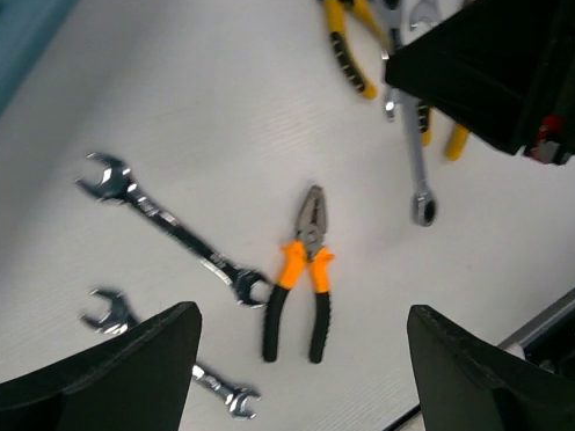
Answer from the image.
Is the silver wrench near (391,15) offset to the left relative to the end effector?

No.

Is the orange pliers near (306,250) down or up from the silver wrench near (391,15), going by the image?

down

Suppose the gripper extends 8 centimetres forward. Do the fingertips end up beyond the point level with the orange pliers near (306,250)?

No.

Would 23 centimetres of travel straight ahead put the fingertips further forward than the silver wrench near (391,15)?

No.

